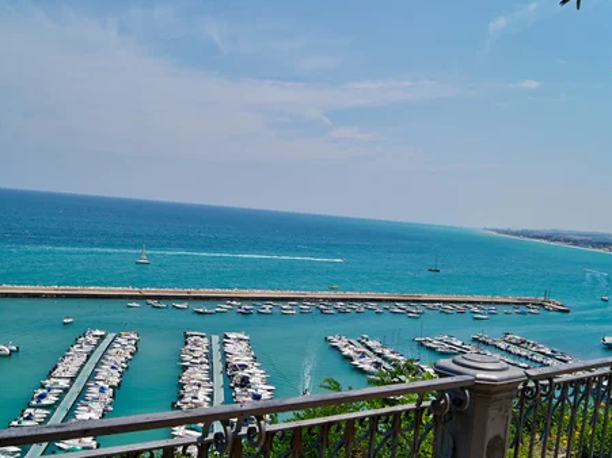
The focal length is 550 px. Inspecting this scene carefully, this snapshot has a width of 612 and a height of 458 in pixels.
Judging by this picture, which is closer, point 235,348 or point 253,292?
point 235,348

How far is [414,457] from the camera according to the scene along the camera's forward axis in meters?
2.89

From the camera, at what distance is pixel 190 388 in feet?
91.3

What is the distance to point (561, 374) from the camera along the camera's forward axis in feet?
11.3

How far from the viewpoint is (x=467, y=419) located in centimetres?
290

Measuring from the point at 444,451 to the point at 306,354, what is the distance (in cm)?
3600

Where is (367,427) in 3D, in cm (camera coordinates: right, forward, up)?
(31, 284, -103)

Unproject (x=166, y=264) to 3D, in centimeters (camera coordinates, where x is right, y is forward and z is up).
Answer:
(-2031, 7865, -525)

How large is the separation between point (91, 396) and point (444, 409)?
2674 cm

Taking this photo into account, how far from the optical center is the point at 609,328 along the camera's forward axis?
5733 cm

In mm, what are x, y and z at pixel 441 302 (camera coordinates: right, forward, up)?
(15766, 64785, -8667)

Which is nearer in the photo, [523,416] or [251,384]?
[523,416]

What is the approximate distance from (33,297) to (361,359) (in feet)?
105

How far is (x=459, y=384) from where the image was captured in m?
2.80

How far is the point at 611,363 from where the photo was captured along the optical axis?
3731mm

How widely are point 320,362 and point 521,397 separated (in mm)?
33788

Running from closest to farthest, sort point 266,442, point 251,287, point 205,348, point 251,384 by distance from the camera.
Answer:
point 266,442 → point 251,384 → point 205,348 → point 251,287

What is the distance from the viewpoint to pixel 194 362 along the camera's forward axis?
32904 mm

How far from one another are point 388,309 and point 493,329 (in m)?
10.3

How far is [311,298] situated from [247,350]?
23460mm

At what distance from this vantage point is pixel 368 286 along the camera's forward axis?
243 feet

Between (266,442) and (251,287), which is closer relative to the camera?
(266,442)

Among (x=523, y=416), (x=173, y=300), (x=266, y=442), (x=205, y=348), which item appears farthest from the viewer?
(x=173, y=300)
